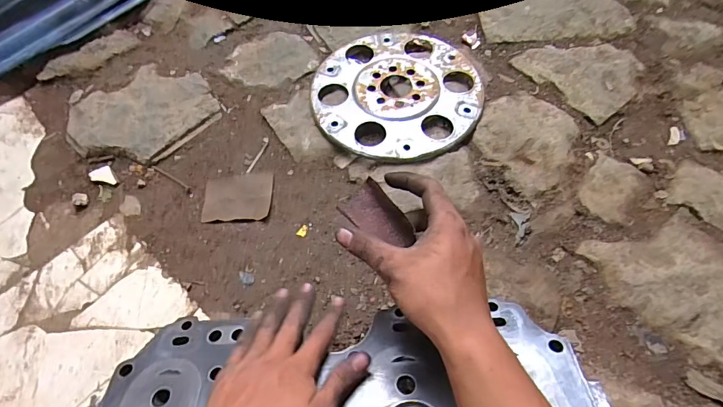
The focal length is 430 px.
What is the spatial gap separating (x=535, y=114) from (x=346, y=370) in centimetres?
47.6

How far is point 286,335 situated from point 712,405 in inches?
18.47

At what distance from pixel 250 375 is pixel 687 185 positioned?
1.955 ft

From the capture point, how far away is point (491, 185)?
23.54 inches

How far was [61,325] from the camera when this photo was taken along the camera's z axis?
1.753ft

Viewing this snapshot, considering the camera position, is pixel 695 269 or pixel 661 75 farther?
pixel 661 75

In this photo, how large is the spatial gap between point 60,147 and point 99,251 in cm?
19.8

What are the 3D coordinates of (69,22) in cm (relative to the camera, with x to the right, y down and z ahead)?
(-49.8, -30.9, 73.5)

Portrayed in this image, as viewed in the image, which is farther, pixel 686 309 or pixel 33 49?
pixel 33 49

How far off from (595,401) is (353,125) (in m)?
0.451

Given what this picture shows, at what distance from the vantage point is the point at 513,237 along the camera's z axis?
561mm

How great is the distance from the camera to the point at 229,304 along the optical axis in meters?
0.536

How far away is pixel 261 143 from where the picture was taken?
0.653 meters

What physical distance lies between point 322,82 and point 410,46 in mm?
169

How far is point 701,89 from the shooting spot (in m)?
0.662

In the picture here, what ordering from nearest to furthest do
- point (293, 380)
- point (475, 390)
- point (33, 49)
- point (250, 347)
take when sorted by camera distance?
point (475, 390), point (293, 380), point (250, 347), point (33, 49)

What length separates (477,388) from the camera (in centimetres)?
27.6

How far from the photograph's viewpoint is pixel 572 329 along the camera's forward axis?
0.510 m

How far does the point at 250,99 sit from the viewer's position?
0.695m

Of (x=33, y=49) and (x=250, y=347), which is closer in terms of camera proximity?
(x=250, y=347)

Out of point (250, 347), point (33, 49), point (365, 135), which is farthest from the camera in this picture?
point (33, 49)

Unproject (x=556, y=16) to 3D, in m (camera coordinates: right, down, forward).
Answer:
(0.332, -0.317, 0.733)

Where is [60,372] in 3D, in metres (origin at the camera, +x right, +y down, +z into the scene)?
(-0.352, 0.198, 0.504)
